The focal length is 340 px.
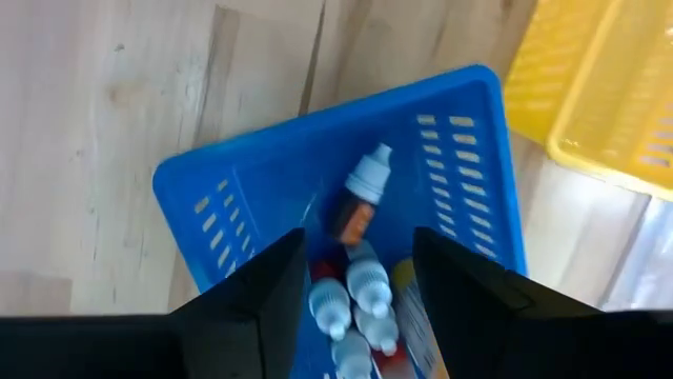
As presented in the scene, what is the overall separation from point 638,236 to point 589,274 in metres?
0.037

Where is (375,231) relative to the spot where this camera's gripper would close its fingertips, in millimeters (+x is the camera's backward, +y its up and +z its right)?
(-68, -3, 11)

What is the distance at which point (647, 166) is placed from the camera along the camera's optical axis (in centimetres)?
17.8

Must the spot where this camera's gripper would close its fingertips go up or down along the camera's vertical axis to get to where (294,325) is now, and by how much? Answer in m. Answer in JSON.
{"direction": "down", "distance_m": 0.018}

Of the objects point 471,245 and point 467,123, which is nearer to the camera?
point 467,123

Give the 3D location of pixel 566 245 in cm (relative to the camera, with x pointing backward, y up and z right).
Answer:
(-20.0, -3.4, 13.7)

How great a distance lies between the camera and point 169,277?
167 millimetres

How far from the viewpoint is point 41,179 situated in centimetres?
14.8

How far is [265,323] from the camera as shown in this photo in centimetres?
6.3

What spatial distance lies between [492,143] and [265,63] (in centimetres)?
9.9

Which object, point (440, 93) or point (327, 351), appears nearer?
point (440, 93)

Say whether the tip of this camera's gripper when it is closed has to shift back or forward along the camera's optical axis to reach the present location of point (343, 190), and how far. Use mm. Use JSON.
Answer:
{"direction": "forward", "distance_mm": 57}

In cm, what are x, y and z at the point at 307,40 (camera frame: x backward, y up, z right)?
(-15.1, 6.5, -1.2)

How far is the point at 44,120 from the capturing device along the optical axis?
0.467ft

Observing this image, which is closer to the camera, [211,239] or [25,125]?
[211,239]

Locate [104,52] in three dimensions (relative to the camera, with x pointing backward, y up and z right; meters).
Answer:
(-0.140, 0.056, -0.094)

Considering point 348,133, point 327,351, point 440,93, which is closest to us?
point 440,93

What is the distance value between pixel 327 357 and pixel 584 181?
17.3cm

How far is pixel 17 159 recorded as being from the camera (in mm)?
144

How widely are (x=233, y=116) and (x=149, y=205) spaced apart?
0.187 ft

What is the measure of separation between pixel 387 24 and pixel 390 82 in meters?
0.025

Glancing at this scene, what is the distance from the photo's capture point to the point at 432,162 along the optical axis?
0.159 metres

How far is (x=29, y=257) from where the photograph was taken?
0.155 meters

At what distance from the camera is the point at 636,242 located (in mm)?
207

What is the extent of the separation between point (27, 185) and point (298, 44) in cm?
13.3

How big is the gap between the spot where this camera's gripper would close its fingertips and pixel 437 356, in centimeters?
5.5

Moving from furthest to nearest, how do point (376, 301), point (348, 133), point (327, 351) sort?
point (327, 351) → point (348, 133) → point (376, 301)
